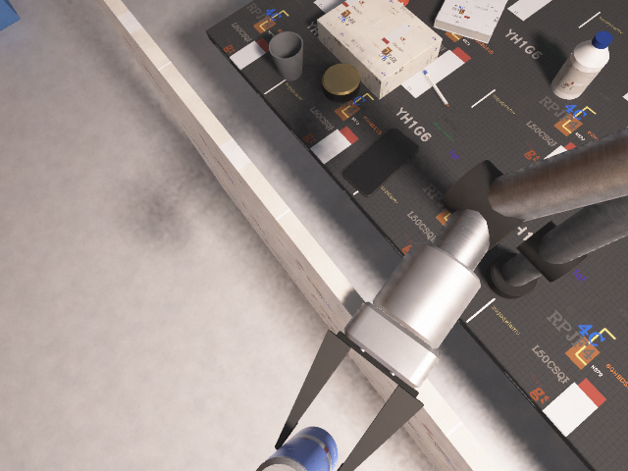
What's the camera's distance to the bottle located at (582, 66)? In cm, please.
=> around 78.9 centimetres
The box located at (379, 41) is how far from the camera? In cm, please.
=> around 88.8 centimetres
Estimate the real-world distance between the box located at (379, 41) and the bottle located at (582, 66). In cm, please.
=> around 40.1 centimetres
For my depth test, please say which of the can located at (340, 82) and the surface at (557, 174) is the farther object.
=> the can located at (340, 82)
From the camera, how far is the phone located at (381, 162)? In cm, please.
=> around 85.3 centimetres
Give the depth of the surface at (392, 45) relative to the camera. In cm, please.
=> around 88.2 centimetres
